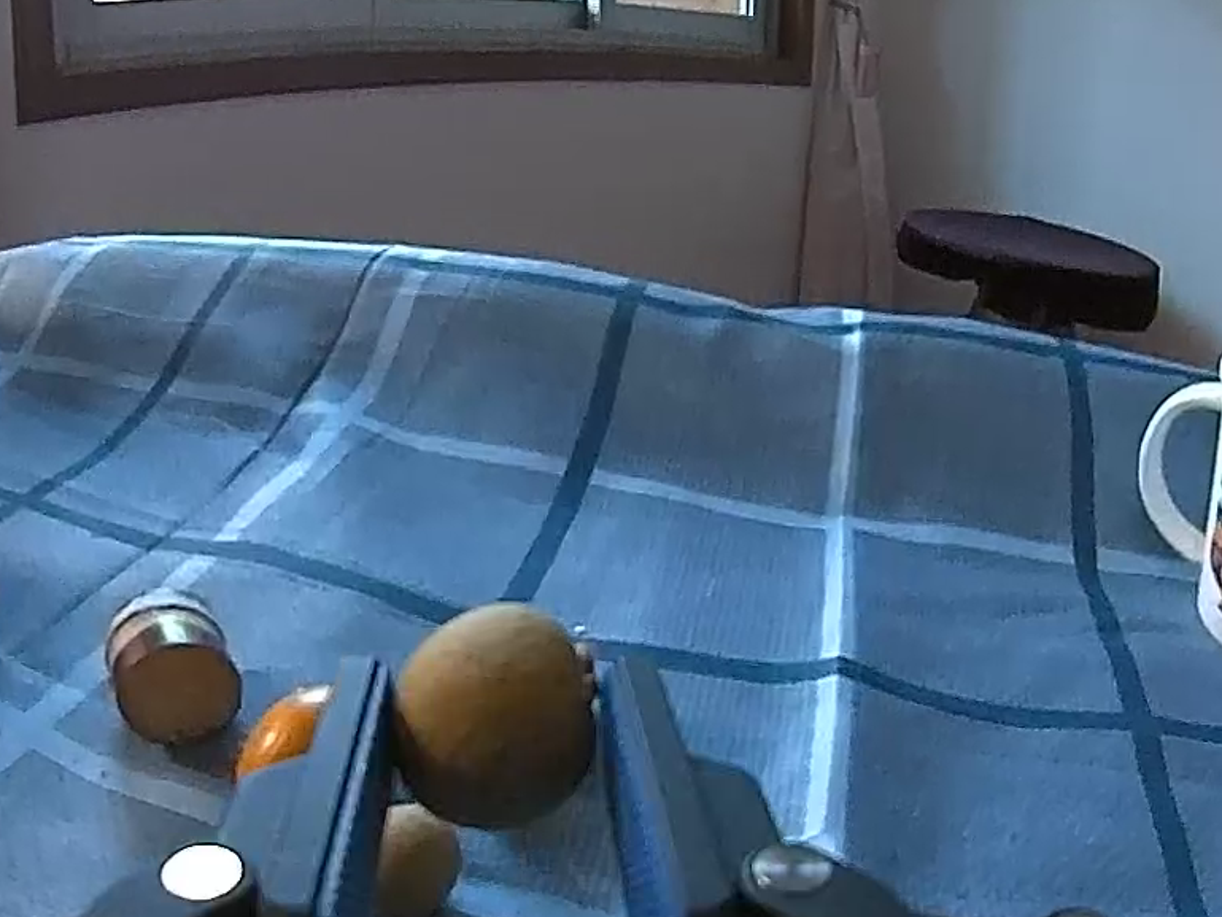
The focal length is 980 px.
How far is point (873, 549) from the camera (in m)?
0.336
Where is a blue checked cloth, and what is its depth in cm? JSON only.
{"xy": [282, 417], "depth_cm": 42.6}
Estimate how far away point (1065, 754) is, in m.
0.233
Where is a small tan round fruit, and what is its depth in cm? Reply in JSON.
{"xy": [494, 711], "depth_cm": 10.7}
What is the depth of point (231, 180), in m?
1.385
